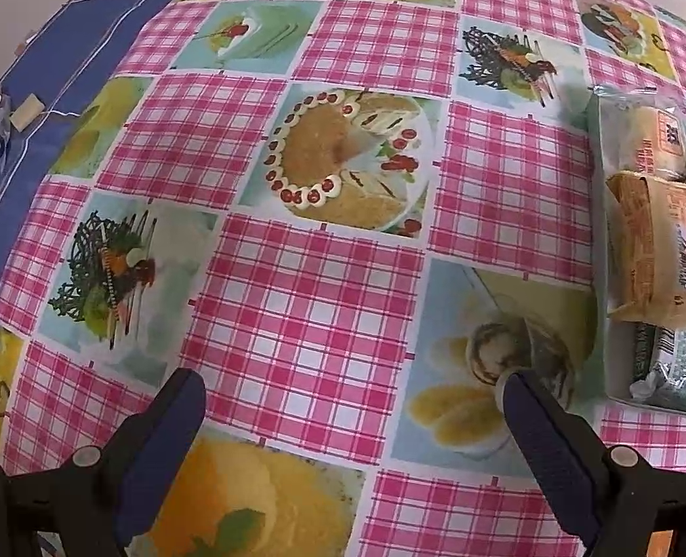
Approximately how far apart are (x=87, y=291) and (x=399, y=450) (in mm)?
223

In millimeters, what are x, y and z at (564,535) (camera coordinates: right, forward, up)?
(122, 166, -145)

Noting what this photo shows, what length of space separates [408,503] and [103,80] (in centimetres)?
43.3

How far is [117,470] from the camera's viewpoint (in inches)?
2.65

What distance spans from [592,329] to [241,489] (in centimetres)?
22.1

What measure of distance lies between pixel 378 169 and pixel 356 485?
18.9cm

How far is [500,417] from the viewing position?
197 millimetres

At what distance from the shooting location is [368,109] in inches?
10.64

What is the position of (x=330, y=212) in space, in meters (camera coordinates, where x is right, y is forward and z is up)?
(-0.008, 0.245, 0.040)

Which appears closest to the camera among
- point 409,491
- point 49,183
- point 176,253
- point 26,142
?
point 409,491

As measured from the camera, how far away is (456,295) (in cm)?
22.1

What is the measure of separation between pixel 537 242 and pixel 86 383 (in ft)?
0.982

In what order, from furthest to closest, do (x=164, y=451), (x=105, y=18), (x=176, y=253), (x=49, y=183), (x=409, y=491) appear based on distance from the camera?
(x=105, y=18) → (x=49, y=183) → (x=176, y=253) → (x=409, y=491) → (x=164, y=451)

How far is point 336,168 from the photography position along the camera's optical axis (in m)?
0.255

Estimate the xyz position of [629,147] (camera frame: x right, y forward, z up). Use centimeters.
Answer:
(19.2, 20.8, 8.6)

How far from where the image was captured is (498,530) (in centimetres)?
17.2

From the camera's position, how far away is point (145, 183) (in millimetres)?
262

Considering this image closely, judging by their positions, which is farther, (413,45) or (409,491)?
(413,45)

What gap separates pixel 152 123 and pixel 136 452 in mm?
287

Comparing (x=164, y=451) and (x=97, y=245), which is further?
(x=97, y=245)

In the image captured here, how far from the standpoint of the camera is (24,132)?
30.2 centimetres

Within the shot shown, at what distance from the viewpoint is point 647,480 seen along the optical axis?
0.187ft

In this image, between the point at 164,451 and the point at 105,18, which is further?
the point at 105,18
